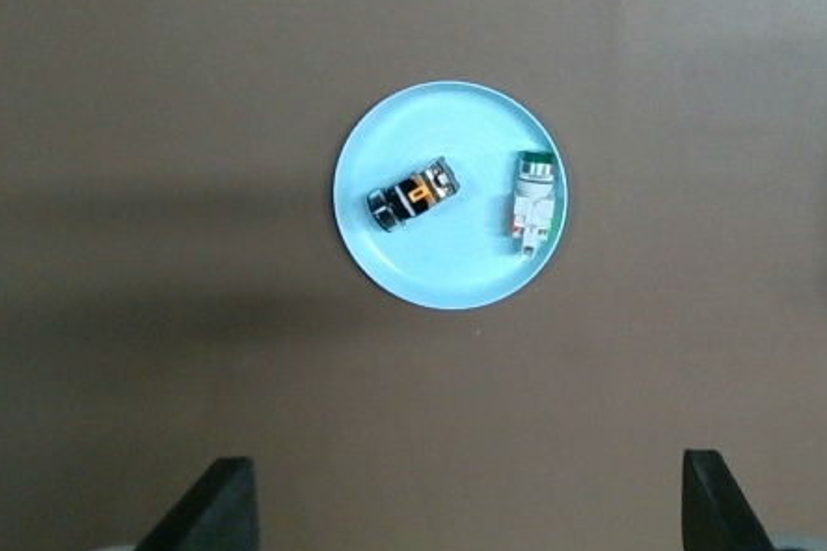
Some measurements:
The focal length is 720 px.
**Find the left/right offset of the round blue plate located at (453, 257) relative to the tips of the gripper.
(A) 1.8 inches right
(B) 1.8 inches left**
(B) 1.8 inches left

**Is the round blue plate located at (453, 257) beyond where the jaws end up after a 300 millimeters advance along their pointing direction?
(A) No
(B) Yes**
(B) Yes

